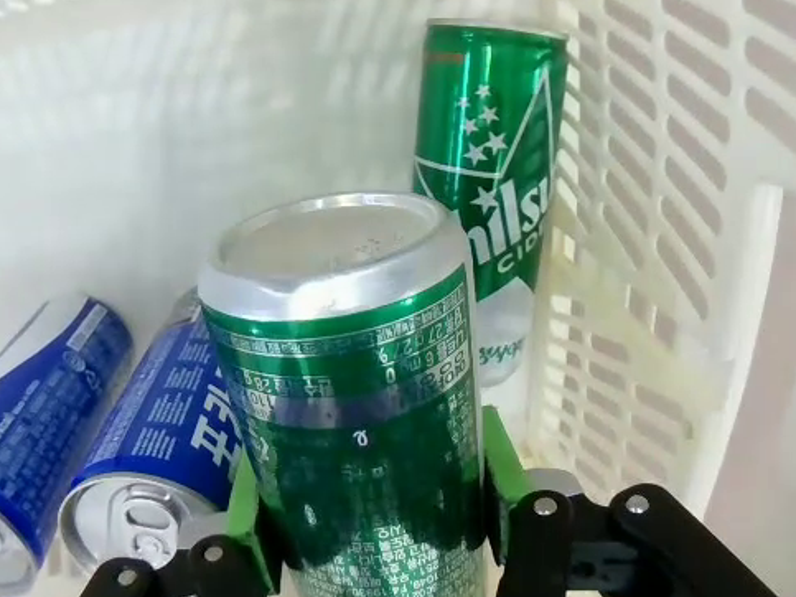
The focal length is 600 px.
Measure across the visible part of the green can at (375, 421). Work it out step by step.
Actual span ≈ 4.7 cm
Edges: (238, 429), (479, 415)
Apparent span = √((479 − 238)² + (429 − 415)²) = 241 px
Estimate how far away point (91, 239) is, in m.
0.247
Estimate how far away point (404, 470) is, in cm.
10.3
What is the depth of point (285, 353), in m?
0.096
